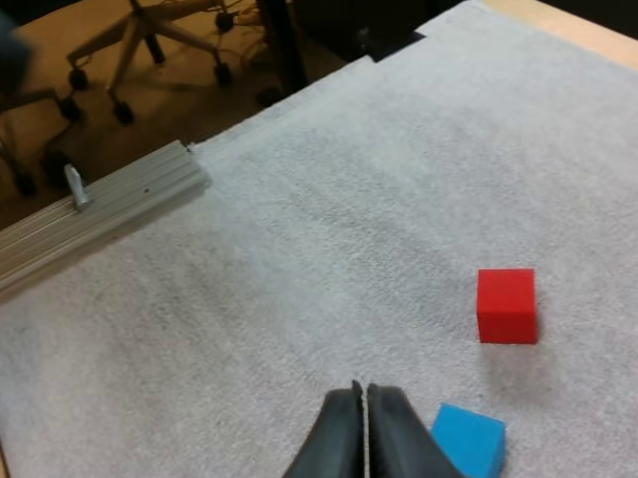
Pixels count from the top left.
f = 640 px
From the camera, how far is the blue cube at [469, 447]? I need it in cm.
Looks like 36 centimetres.
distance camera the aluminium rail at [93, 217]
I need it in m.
It's roughly 0.64 metres from the lens.
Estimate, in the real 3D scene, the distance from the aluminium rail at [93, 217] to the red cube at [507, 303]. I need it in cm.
Somewhere around 41 centimetres.
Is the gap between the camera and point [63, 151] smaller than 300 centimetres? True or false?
true
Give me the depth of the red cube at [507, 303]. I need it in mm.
427 millimetres or so.
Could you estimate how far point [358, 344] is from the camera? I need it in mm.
About 479 millimetres.
